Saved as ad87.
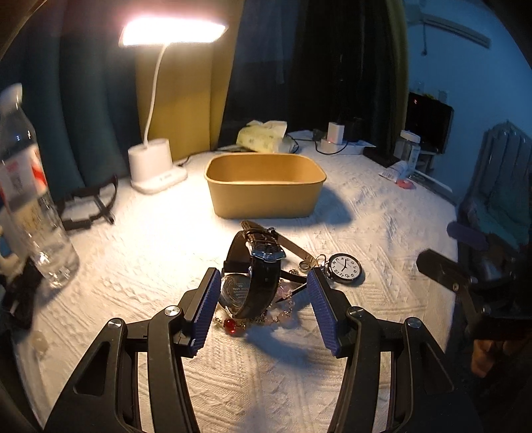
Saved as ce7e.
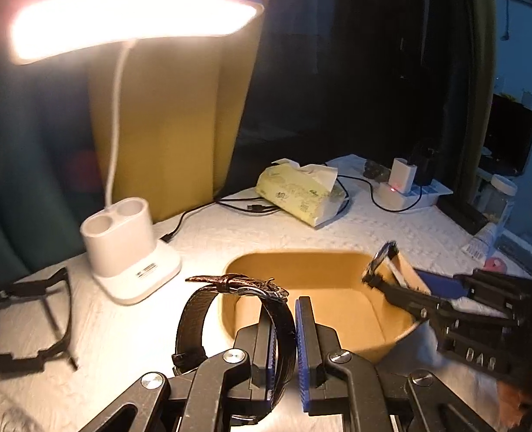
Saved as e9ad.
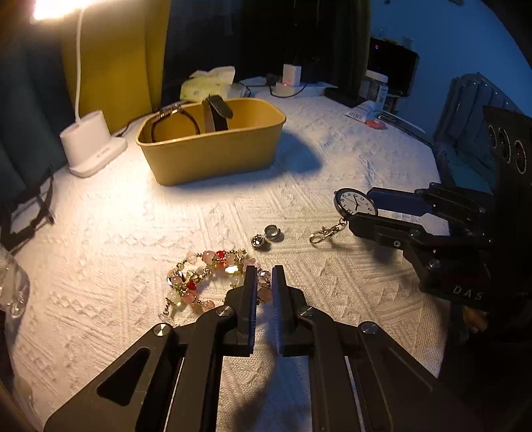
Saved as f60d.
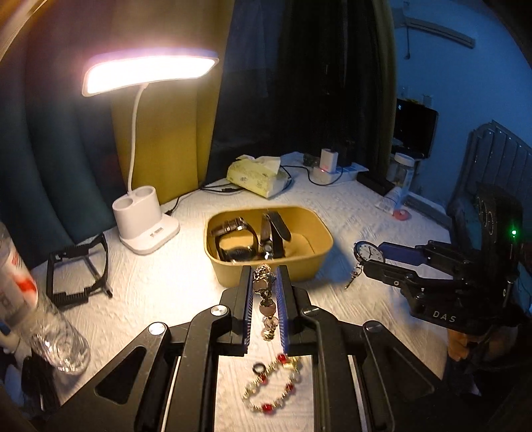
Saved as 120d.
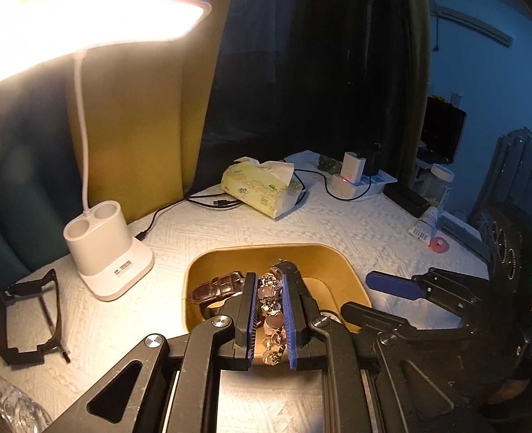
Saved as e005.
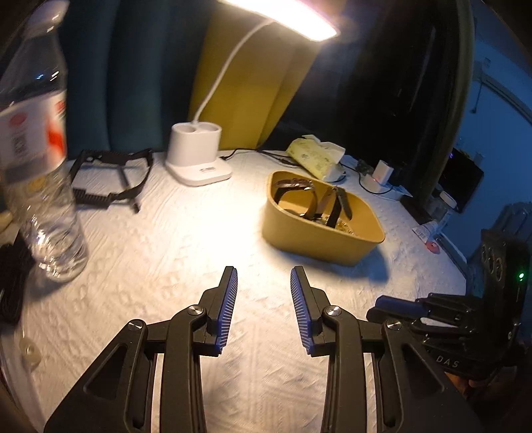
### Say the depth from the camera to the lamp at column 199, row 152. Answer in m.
0.312

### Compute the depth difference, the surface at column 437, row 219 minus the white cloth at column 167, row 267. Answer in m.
0.269

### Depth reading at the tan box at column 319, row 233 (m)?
0.215

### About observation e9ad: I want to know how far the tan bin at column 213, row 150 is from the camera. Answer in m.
0.185

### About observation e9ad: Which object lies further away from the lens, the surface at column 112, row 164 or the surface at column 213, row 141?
surface at column 112, row 164

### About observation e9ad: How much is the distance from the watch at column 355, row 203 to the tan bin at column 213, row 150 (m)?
0.137

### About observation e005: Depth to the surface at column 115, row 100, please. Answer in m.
0.231

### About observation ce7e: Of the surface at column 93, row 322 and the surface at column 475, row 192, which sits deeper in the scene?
surface at column 475, row 192

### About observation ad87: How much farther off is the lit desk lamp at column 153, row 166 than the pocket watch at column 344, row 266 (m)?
0.134

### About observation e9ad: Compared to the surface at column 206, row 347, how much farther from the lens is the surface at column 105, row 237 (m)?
0.094

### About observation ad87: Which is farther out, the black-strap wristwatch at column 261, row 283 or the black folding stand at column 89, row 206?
black folding stand

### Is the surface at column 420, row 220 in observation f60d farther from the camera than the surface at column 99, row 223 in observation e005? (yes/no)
yes

